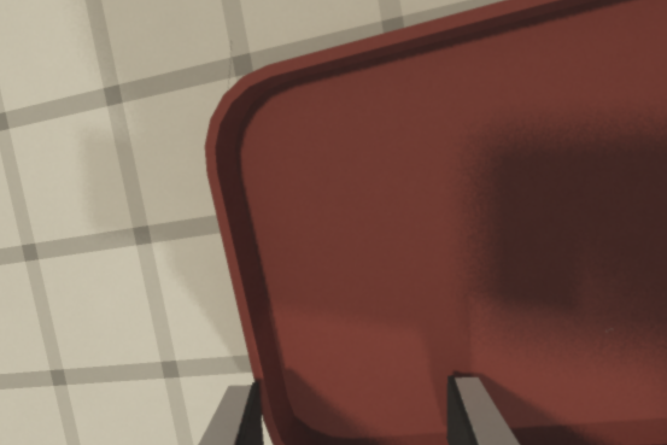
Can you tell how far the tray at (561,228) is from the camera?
It's roughly 11.2 centimetres from the lens.
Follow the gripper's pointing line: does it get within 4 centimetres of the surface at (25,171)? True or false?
False
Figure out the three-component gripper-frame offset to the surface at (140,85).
Roughly 5.3 centimetres to the left, 6.8 centimetres up and 3.4 centimetres forward.
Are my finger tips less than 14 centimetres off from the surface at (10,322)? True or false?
True
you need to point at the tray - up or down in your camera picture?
The answer is up.
